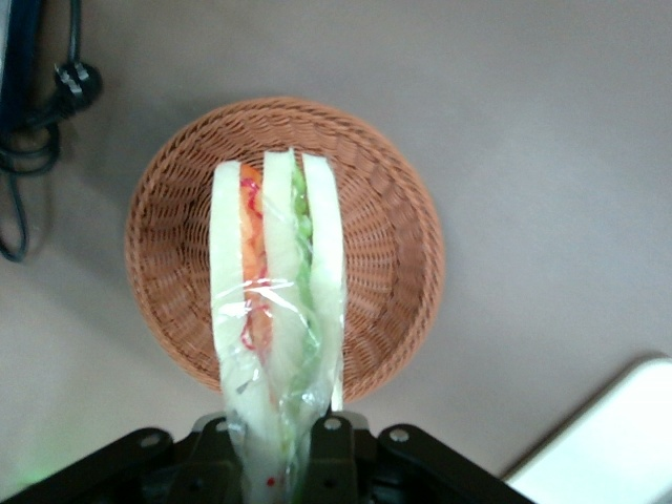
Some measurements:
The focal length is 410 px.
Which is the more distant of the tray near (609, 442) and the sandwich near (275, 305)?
The tray is further.
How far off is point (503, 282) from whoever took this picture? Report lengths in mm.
It's roughly 412 millimetres from the lens.
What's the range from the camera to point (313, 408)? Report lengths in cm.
11.4 centimetres from the camera.
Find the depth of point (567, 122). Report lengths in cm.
36.9 centimetres, roughly.
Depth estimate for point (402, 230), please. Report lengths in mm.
Close to 381 millimetres.
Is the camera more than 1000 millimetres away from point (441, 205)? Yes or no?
no
